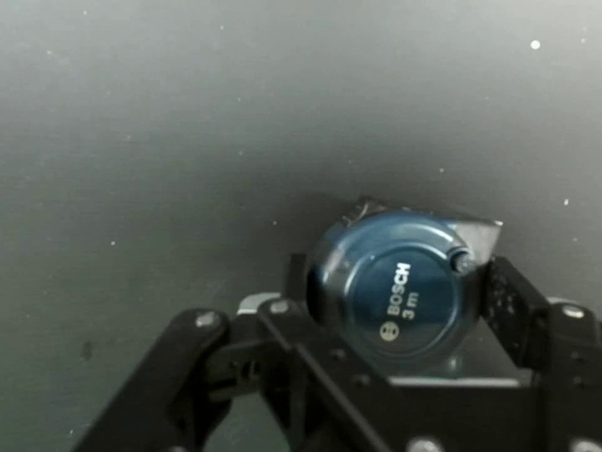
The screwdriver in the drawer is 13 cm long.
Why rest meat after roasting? Resting lets the juices settle back into the meat so it stays moist when cut.
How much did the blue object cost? Can't tell from the photo.
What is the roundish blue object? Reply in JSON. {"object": "tape measure"}
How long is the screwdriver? 13 cm
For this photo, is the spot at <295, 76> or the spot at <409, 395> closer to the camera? The spot at <409, 395>.
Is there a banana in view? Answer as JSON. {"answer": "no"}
